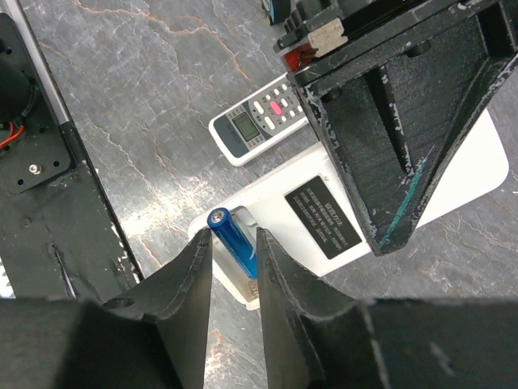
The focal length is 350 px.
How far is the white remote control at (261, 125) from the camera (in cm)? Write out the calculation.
Real size ≈ 5.3 cm
Opposite edges: (245, 99), (273, 144)
Size in the image = √((273 − 245)² + (144 − 99)²) = 53 px
Depth = focal length × real size / size in the image = 350 × 5.3 / 53 = 35.0 cm
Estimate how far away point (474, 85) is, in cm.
11.8
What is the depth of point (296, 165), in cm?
14.4
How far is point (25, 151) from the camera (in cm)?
35.2
